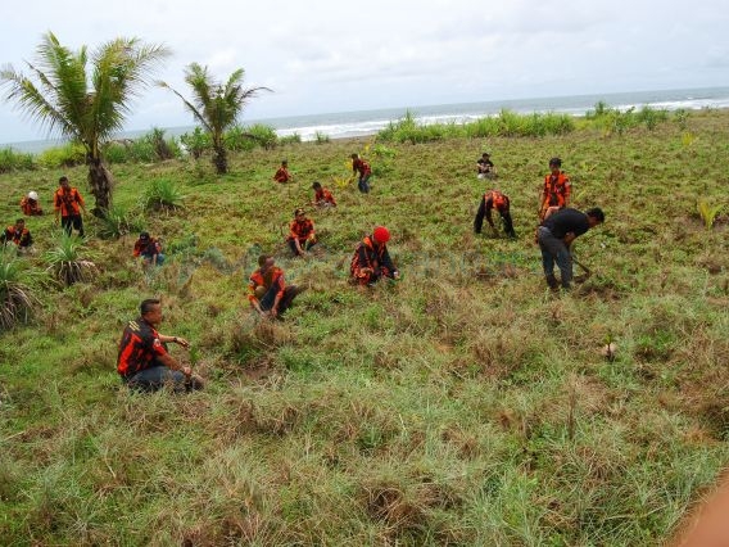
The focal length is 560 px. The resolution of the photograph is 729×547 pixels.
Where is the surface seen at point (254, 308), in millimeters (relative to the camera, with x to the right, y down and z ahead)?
(-1415, 455, 7214)

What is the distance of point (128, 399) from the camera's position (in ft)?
16.4

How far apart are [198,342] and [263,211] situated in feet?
22.9

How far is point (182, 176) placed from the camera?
759 inches

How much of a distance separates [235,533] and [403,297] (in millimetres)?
4263

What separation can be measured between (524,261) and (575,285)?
1.37 meters

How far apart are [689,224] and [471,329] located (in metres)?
5.91

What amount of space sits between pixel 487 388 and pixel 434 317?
1.65 metres

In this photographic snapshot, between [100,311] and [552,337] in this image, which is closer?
[552,337]

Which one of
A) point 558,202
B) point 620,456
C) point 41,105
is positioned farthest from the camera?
point 41,105

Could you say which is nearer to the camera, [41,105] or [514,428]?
[514,428]

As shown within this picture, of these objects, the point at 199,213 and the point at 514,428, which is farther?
the point at 199,213

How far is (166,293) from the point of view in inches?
324

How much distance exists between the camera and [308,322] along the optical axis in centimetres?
685

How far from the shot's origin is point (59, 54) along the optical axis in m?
11.3

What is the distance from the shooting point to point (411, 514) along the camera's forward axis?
3.50 m

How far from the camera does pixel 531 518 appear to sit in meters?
3.43

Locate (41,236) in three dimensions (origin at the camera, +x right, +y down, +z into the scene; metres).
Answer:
(-6.82, -0.77, 11.76)

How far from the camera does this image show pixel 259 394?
4.77 metres

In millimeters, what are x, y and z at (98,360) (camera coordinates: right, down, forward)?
(-2923, 951, 6117)

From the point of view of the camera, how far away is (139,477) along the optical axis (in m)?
4.00

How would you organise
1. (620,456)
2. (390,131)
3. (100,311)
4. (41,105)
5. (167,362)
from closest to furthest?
(620,456) → (167,362) → (100,311) → (41,105) → (390,131)

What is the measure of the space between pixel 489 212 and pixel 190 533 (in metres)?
7.95
